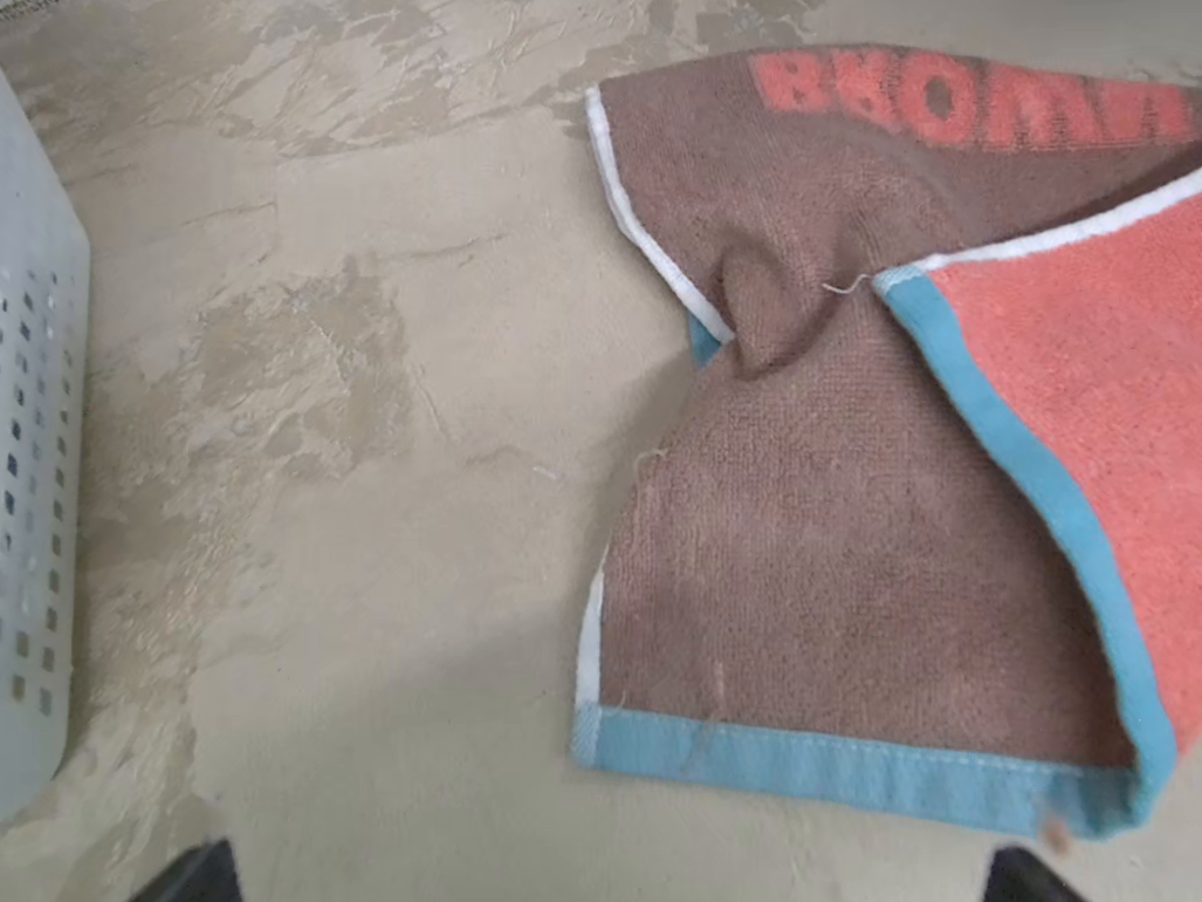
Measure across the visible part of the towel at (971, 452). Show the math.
True span: about 22.2 cm
Edge pixels: (951, 820), (994, 62)
Span in pixels = sqrt((994 - 951)^2 + (820 - 62)^2) = 759 px
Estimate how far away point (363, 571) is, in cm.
23.5
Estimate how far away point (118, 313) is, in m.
0.293
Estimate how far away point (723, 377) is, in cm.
22.8
